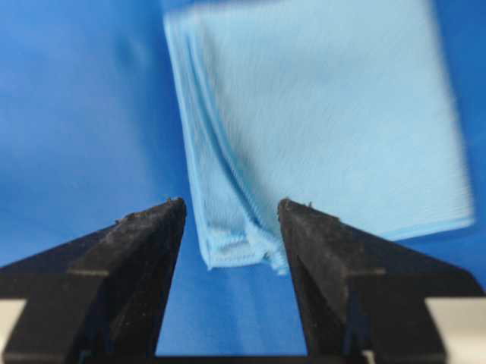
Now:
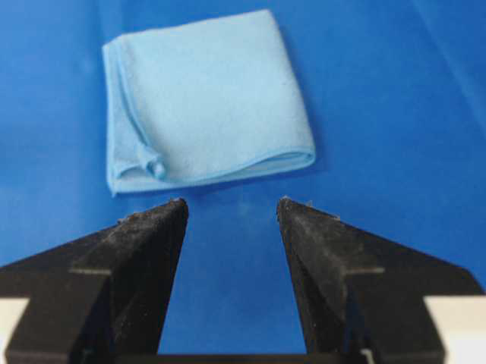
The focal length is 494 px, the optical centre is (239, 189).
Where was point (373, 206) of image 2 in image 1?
out of view
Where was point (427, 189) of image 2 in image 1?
out of view
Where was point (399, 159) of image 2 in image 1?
out of view
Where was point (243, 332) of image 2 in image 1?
out of view
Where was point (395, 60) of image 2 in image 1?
out of view
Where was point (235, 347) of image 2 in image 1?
out of view
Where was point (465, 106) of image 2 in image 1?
out of view
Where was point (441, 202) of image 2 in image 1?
out of view
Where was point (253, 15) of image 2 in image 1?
out of view
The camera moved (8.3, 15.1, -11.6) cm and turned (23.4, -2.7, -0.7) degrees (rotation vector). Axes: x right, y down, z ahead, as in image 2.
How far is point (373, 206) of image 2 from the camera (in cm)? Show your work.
In image 1: out of view, so can't triangulate
Depth by eye ≈ 33.9 cm
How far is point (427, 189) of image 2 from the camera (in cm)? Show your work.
In image 1: out of view, so can't triangulate
Depth by eye ≈ 34.3 cm
